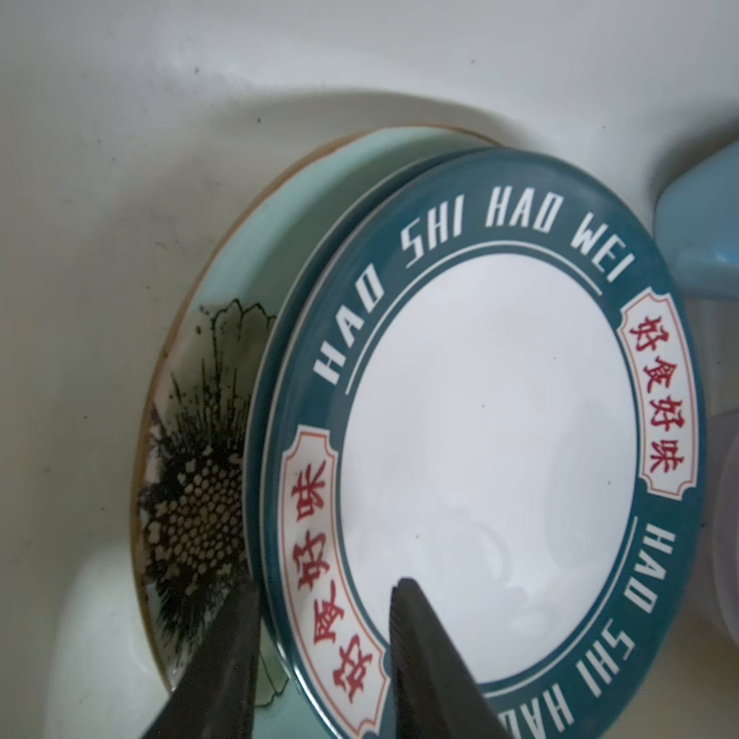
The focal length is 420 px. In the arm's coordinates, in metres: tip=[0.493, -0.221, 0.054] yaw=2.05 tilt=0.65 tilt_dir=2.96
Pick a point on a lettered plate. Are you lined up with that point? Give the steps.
Lettered plate: at (483, 442)
Spot straight below the gripper: (313, 598)
Error right in the picture ≈ 0.064 m
Error up in the picture ≈ 0.029 m
Picture right, in the arm's axes = (cos(yaw), sin(yaw)) = (cos(2.05), sin(2.05)) = (-0.461, 0.887)
Picture up, in the arm's axes = (-sin(yaw), cos(yaw)) = (-0.887, -0.461)
Move = error right × picture right + error up × picture up = 0.064 × (-0.461, 0.887) + 0.029 × (-0.887, -0.461) = (-0.055, 0.043) m
New position = tip + move = (0.493, -0.221) + (-0.055, 0.043) = (0.438, -0.178) m
Distance to move = √((-0.055)² + 0.043²) = 0.070 m
Lined up (within 0.02 m)? 0.070 ≥ 0.02, so no
